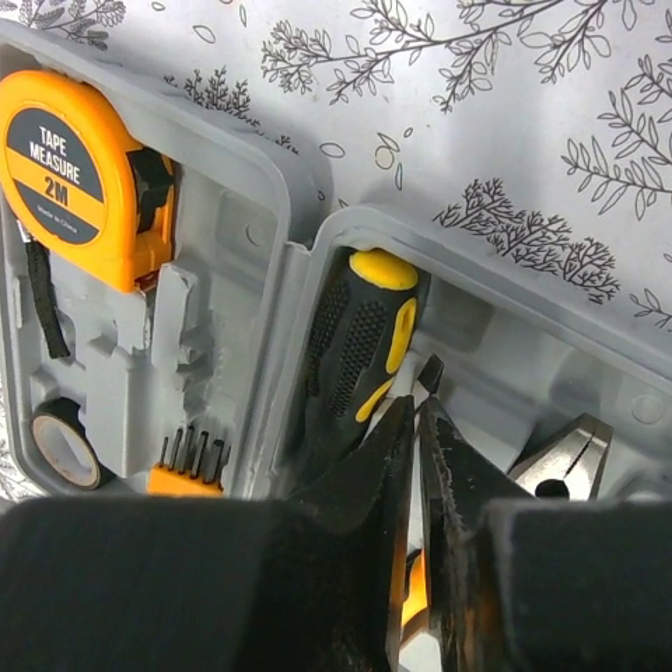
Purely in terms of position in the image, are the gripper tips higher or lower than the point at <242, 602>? Higher.
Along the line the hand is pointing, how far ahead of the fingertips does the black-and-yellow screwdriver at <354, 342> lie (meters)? 0.009 m.
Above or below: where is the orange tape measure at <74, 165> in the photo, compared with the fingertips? Above.
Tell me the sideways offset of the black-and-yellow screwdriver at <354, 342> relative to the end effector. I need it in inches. Left: 0.6 in.
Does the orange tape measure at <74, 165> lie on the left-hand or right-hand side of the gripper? Left.
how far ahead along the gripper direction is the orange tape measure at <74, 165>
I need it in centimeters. 5.9 cm.
